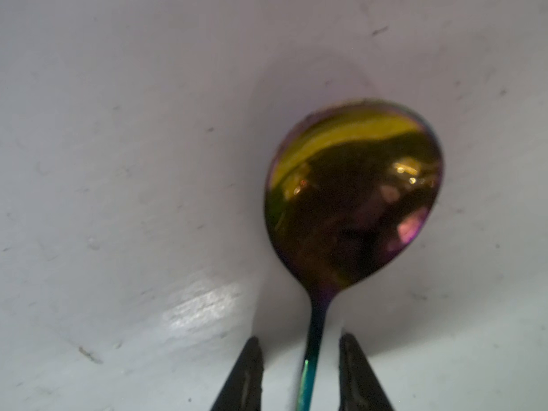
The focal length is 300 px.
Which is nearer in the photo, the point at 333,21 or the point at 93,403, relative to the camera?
the point at 333,21

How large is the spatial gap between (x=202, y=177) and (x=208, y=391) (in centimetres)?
6.5

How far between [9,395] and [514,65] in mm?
165

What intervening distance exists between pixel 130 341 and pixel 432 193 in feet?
0.302

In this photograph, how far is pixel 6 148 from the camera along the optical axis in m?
0.075

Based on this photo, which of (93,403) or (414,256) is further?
(93,403)

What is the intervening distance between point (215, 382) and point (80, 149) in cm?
7.4

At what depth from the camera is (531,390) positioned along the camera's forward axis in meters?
0.096

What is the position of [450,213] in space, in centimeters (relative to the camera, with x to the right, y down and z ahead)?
(4.6, 0.2, 7.5)

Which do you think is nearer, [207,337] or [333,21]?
[333,21]

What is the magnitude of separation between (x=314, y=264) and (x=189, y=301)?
38 mm

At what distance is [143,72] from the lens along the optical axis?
6.7cm

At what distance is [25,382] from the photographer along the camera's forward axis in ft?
0.331

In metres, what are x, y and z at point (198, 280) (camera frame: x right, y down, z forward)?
(-0.021, 0.019, 0.086)

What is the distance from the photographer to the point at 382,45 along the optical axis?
6.3 centimetres

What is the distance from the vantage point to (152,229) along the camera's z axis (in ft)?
0.266

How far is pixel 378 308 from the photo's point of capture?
8.7 cm

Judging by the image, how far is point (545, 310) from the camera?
8.5 centimetres

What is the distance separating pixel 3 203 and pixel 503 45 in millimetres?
125

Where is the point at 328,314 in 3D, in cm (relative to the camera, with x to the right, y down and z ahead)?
(1.6, 2.9, 8.8)

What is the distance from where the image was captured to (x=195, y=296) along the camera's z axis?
8.8cm
